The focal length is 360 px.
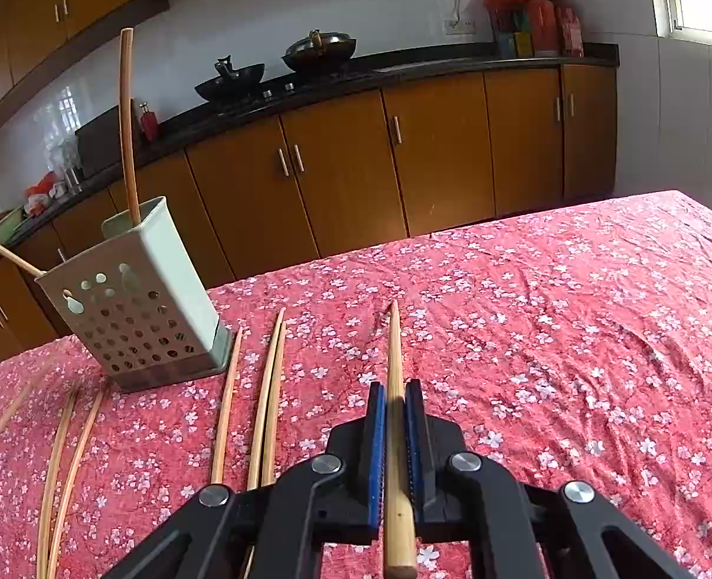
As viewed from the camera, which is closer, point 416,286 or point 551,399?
point 551,399

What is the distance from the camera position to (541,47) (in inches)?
51.48

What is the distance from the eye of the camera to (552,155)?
1.397 meters

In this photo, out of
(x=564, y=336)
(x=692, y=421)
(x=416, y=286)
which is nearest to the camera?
(x=692, y=421)

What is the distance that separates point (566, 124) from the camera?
1.316 metres

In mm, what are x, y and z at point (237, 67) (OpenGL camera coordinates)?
(-617, 1100, -1506)

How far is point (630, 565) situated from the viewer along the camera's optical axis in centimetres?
3.6

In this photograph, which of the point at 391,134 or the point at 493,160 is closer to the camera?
the point at 391,134

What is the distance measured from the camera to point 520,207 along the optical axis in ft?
5.048

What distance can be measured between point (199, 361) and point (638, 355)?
34.4cm

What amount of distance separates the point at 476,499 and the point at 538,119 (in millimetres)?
1641

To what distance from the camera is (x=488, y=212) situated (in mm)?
1534

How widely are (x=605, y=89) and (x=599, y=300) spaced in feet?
5.456

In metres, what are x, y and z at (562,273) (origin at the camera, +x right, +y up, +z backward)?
(0.189, 0.016, -0.296)

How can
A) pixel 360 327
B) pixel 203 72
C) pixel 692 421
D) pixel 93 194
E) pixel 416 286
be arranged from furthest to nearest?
1. pixel 203 72
2. pixel 93 194
3. pixel 416 286
4. pixel 360 327
5. pixel 692 421

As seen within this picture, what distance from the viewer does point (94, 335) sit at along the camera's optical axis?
0.840ft

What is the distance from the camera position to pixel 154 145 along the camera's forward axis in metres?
1.348

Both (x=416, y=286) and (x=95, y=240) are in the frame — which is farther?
(x=95, y=240)

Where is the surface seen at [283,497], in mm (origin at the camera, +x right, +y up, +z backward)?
(-15, -41, -63)

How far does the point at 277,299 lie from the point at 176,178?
1164mm

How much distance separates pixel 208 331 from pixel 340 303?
0.399 ft

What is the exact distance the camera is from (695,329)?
0.638ft

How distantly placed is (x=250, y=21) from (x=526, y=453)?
1.970m
